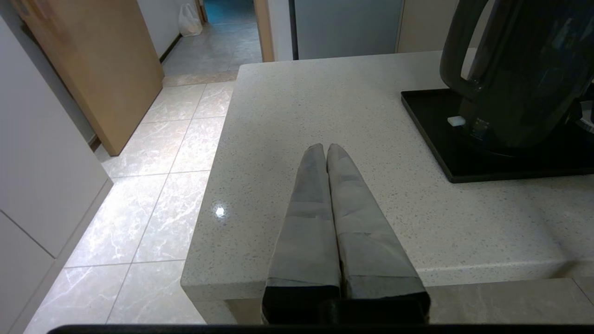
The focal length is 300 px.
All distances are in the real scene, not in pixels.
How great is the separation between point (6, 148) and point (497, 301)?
1.969 meters

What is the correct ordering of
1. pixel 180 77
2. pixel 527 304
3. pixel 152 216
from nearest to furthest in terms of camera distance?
pixel 527 304
pixel 152 216
pixel 180 77

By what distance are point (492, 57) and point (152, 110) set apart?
2574 mm

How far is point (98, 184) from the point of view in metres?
1.650

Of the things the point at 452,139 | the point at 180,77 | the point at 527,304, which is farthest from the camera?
the point at 180,77

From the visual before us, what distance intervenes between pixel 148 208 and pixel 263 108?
128.7cm

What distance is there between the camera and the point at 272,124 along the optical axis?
22.37 inches

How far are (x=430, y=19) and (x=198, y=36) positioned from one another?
3.066 metres

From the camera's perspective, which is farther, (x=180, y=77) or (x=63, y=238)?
(x=180, y=77)

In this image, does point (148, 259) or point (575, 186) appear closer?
point (575, 186)

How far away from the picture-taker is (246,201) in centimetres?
42.2

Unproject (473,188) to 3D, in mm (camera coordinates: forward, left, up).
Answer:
(413, -241, -24)

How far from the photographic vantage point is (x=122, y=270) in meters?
1.348

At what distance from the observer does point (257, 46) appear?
350.1cm

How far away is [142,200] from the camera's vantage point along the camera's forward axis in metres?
1.669

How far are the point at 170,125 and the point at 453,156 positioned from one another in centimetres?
221.1

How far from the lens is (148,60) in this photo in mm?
2584

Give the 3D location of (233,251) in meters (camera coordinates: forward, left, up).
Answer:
(0.363, 0.078, -0.097)

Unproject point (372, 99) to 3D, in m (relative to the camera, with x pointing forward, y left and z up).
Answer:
(0.610, -0.150, 0.143)

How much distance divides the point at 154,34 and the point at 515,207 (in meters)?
3.653

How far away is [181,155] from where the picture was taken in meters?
1.972

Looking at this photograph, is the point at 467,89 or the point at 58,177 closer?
the point at 467,89

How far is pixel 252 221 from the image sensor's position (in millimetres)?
394
